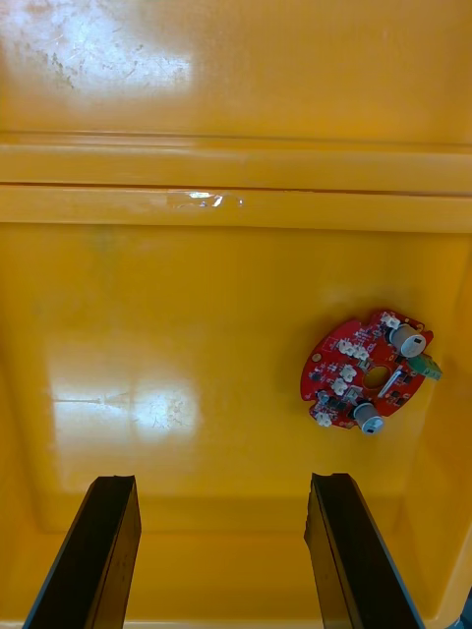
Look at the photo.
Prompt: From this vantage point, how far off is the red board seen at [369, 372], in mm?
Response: I'd estimate 261 mm.

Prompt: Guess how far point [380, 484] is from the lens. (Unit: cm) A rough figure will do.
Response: 31 cm.

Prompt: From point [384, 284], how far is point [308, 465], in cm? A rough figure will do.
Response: They're about 15 cm apart.

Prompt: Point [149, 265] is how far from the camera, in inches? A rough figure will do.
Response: Roughly 9 in from the viewpoint.

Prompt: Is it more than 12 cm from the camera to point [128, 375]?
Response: yes

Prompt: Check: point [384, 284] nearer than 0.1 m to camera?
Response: no

